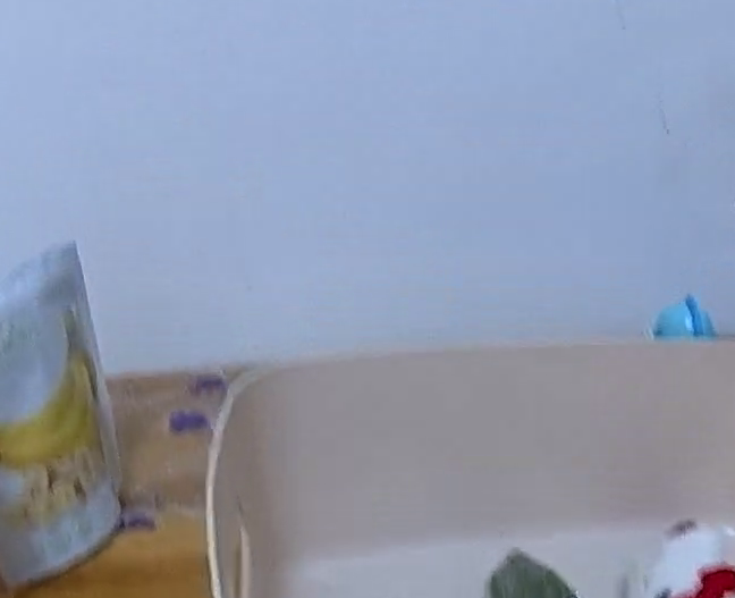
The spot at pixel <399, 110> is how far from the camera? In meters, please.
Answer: roughly 0.61 meters
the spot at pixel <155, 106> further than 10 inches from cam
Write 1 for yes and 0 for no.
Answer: 1
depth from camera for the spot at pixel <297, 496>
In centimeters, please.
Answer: roughly 41 centimeters
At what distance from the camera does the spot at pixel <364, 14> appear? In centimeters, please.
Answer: roughly 58 centimeters
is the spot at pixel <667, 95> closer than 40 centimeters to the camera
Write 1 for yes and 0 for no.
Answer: 0
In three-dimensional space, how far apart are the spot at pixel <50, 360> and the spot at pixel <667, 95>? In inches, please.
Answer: roughly 19 inches
